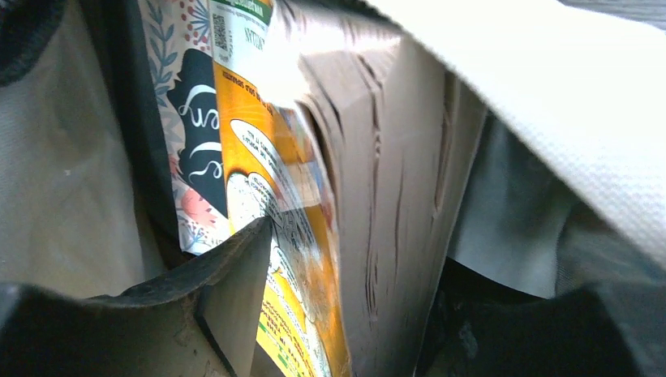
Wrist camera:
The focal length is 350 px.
<question>So how far away from us is the surface at (10,360) in this picture, in cm? Roughly is fine.</question>
<answer>3cm.</answer>
<question>How far does the camera sit from the surface at (422,239), in cm? Roughly is fine.</question>
<answer>8cm.</answer>
<question>depth from camera for the surface at (434,245)
In cm, please. Roughly is fine.</question>
<answer>8cm.</answer>
<question>Report the depth value at the surface at (407,22). In cm, please. Roughly is fine.</question>
<answer>6cm.</answer>
<question>Depth of the surface at (221,326) from the viewer, in cm? Roughly is fine.</question>
<answer>8cm.</answer>
<question>distance camera the surface at (401,37)
In cm, please. Roughly is fine.</question>
<answer>6cm.</answer>
<question>Determine the distance from the surface at (401,37) to the surface at (187,323). In cm, please. Roughly is fine.</question>
<answer>7cm.</answer>
